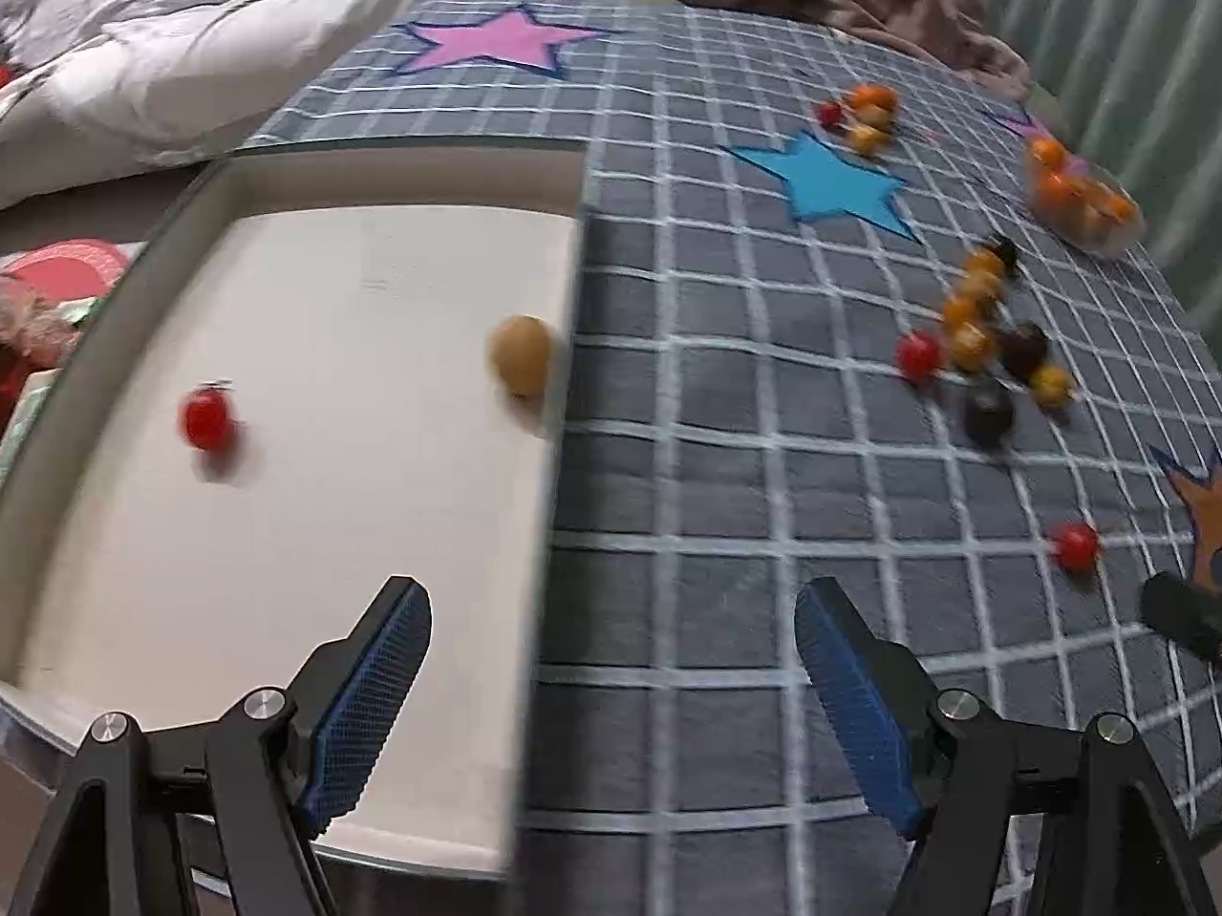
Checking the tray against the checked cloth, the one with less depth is the tray.
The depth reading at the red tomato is 17 cm.
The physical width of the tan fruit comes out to 2 cm.
